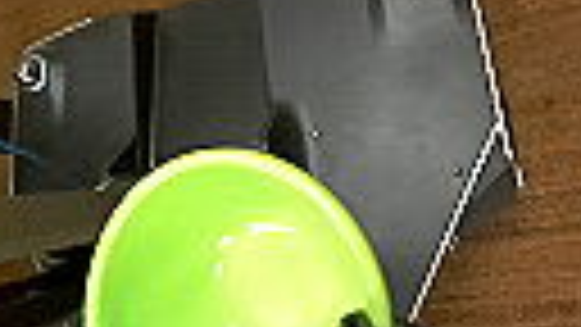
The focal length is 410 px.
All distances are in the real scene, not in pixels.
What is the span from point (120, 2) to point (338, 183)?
0.735 meters

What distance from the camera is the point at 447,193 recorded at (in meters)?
0.375

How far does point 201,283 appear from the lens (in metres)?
0.177

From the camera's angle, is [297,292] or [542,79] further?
[542,79]

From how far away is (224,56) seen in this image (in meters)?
0.534

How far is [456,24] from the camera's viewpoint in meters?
0.389

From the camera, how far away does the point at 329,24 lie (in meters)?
0.439

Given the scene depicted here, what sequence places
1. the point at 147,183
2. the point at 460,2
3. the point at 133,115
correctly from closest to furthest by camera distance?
the point at 147,183 → the point at 460,2 → the point at 133,115

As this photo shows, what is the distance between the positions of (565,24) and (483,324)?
0.472 m

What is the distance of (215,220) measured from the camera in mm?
172

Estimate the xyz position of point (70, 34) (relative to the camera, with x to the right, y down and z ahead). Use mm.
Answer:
(-317, -188, 605)

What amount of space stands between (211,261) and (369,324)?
83 millimetres

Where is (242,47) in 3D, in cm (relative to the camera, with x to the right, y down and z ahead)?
(-6.0, -14.8, 52.2)

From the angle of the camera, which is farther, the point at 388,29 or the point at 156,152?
the point at 156,152

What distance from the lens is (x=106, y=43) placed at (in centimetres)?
57.4

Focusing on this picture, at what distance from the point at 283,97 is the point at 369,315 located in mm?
348

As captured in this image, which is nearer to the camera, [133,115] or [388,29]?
[388,29]

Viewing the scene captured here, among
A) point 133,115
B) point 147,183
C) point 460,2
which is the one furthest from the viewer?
point 133,115

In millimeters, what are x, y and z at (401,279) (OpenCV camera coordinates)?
(103, 107, 379)

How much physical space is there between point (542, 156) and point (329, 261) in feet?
1.824

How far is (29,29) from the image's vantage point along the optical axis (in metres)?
0.997

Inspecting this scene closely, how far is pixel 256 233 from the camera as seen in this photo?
0.174 m

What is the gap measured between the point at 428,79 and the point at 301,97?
5.25 inches
